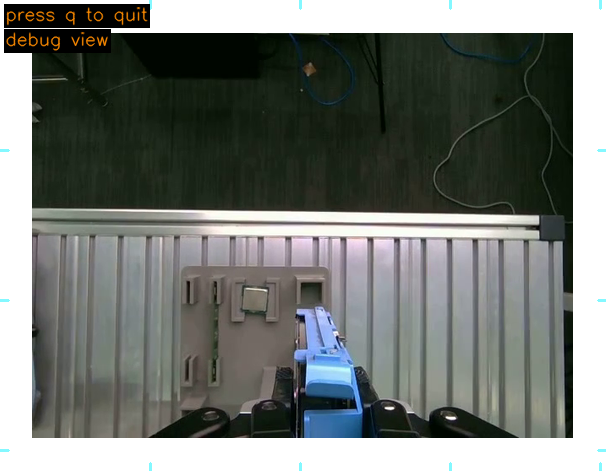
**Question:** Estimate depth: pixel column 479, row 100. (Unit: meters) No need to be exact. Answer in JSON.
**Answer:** {"estimate_m": 1.4}

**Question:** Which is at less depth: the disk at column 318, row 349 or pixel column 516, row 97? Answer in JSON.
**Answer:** {"estimate": "disk at column 318, row 349"}

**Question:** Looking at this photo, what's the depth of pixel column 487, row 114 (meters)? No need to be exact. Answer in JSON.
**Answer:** {"estimate_m": 1.4}

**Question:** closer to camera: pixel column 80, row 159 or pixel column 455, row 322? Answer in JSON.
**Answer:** {"estimate": "pixel column 455, row 322"}

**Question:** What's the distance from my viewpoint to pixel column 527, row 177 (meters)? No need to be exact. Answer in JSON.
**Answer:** {"estimate_m": 1.4}

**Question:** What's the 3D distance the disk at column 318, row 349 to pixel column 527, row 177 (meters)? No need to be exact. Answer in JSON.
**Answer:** {"estimate_m": 1.6}

